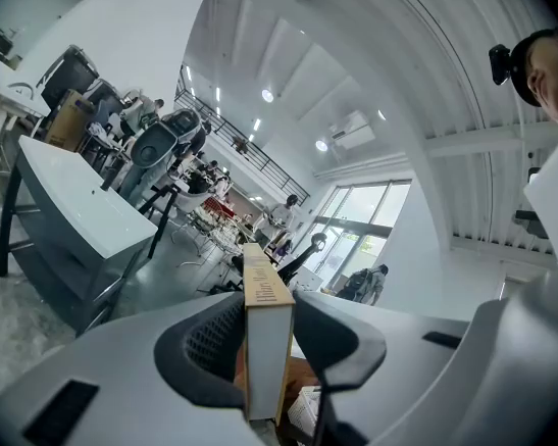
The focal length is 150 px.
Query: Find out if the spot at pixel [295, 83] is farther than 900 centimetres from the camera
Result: nope
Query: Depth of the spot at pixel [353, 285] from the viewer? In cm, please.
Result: The spot at pixel [353, 285] sits about 216.5 centimetres away.
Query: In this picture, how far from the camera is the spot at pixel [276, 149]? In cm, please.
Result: Roughly 670.8 centimetres.
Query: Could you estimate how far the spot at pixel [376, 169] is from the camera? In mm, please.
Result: Estimated at 4945 millimetres.
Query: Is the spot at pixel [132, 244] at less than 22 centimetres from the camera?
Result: nope
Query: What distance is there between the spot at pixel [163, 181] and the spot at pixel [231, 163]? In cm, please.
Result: 497.5 centimetres
